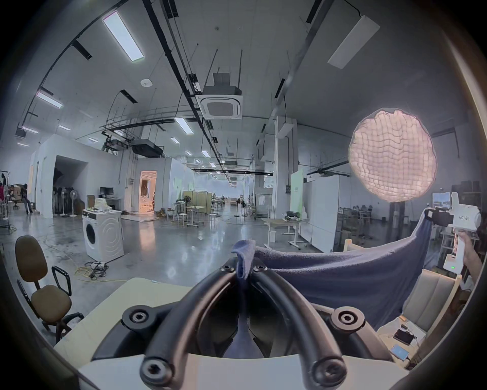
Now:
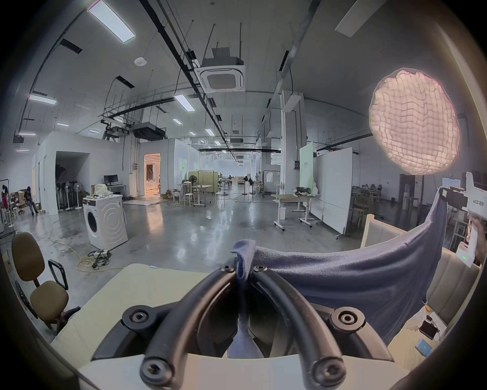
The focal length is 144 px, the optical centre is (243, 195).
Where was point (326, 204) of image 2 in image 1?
[314, 227]
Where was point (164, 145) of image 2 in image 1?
[160, 163]
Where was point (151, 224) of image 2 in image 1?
[144, 241]
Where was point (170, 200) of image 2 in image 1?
[163, 218]
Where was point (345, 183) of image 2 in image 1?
[332, 208]
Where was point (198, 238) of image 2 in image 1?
[189, 257]
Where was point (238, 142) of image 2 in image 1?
[232, 165]
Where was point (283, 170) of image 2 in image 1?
[275, 194]
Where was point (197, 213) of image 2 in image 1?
[189, 234]
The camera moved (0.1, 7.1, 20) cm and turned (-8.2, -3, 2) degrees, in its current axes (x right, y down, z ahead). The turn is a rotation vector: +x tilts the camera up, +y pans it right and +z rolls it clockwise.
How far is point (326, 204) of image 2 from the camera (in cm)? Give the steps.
Same point in image 1: (314, 227)
Lens distortion: too large to triangulate
Depth by eye ~ 323.4 cm
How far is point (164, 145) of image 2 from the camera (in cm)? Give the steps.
Same point in image 1: (160, 163)
Lens distortion: too large to triangulate
Depth by eye ~ 609.4 cm
